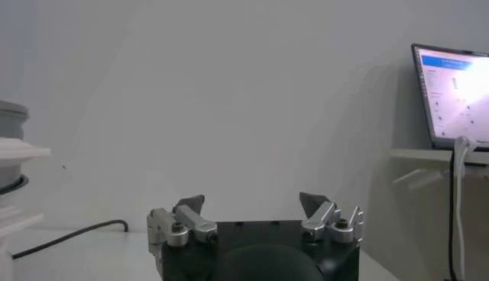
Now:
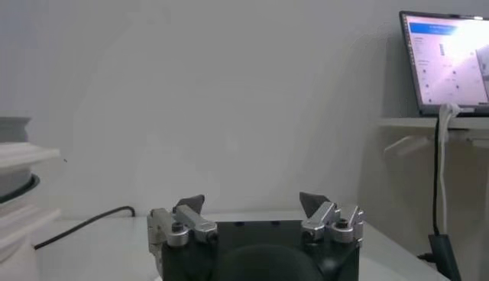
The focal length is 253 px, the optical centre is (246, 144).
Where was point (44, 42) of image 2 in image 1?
[60, 49]
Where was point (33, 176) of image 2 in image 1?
[22, 177]
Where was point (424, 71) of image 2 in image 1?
[436, 103]
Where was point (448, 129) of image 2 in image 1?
[465, 163]
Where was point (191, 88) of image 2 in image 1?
[198, 105]
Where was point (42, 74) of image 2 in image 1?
[53, 80]
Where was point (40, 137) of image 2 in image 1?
[42, 142]
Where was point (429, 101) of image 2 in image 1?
[443, 134]
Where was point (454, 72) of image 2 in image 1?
[468, 106]
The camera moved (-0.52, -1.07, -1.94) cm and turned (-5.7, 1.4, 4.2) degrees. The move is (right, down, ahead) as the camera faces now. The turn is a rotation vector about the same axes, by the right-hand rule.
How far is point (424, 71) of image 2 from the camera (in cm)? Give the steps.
In image 1: (436, 103)
Lens distortion: small
Corrected for the turn = (436, 103) rotated by (5.7, -1.4, -4.2) degrees = (426, 64)
Parallax in y = 64 − 71 = -7 px, too small to triangulate
Depth by eye ≈ 62.9 cm
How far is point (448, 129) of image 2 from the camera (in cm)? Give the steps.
In image 1: (465, 163)
Lens distortion: small
Corrected for the turn = (465, 163) rotated by (5.7, -1.4, -4.2) degrees = (454, 122)
Parallax in y = 122 − 129 = -7 px, too small to triangulate
Depth by eye ≈ 48.4 cm
